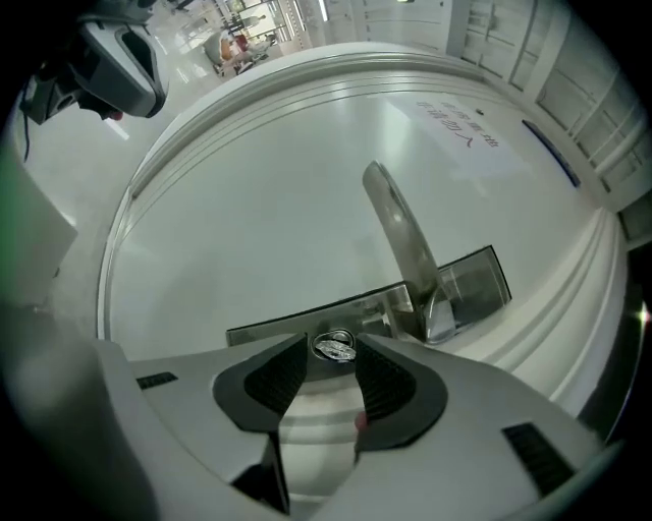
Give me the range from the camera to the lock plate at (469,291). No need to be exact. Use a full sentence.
From where the picture was taken, the lock plate at (469,291) is about 0.12m away.
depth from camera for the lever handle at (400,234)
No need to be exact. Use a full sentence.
The distance between the camera and the lever handle at (400,234) comes out to 0.09m.
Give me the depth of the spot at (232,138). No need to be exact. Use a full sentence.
The spot at (232,138) sits 0.29m from the camera.
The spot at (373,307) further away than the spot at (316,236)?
no
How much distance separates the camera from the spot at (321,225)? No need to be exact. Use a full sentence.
Relative to the camera, the spot at (321,225) sits at a depth of 0.18m.
